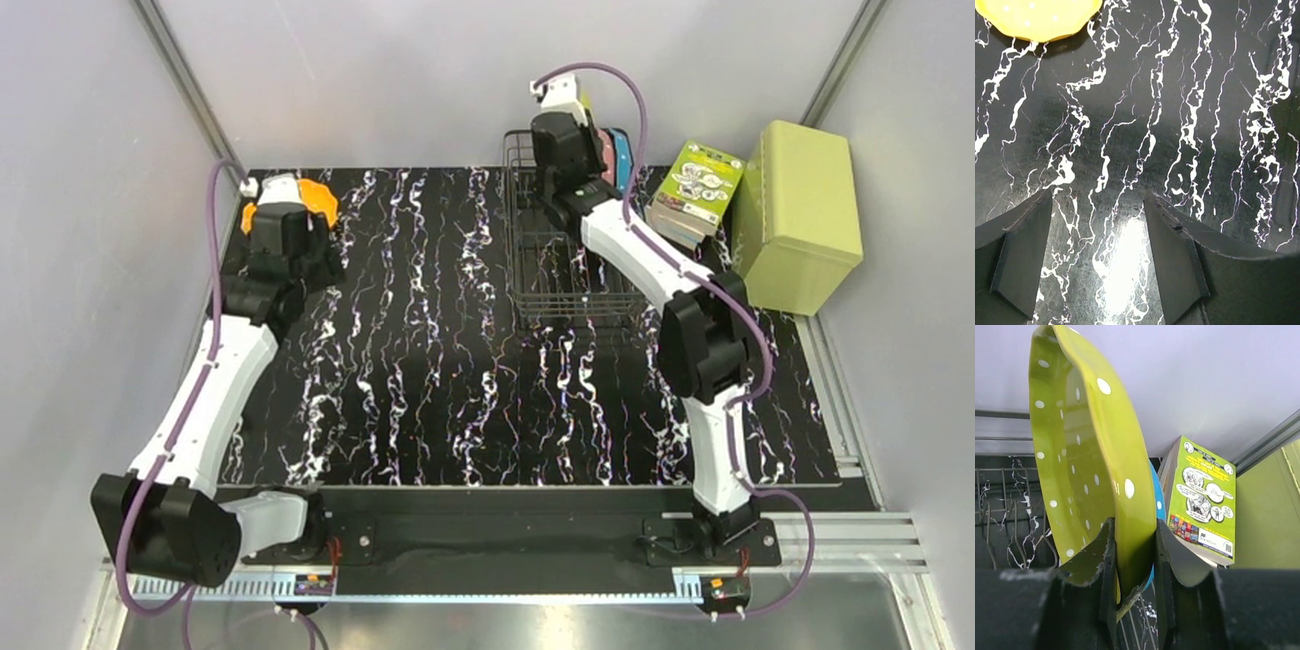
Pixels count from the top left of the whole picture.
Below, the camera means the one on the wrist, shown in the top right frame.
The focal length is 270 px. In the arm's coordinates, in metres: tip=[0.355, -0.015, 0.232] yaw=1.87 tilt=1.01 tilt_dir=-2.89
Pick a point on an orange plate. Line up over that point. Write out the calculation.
Orange plate: pixel (1036, 13)
Spot straight below the gripper: (1087, 200)
Gap right in the picture ~ -0.080 m
Gap up in the picture ~ 0.269 m
Picture right, in the arm's axes = (cos(yaw), sin(yaw)) = (cos(1.87), sin(1.87)) = (-0.295, 0.956)
Picture up, in the arm's axes = (-sin(yaw), cos(yaw)) = (-0.956, -0.295)
Move = gap right * picture right + gap up * picture up = -0.080 * (-0.295, 0.956) + 0.269 * (-0.956, -0.295) = (-0.234, -0.156) m
Goal = tip + move = (0.355, -0.015) + (-0.234, -0.156) = (0.121, -0.171) m
Distance to move = sqrt((-0.234)**2 + (-0.156)**2) = 0.281 m
Lined up before moving (within 0.02 m)? 0.281 >= 0.02, so no
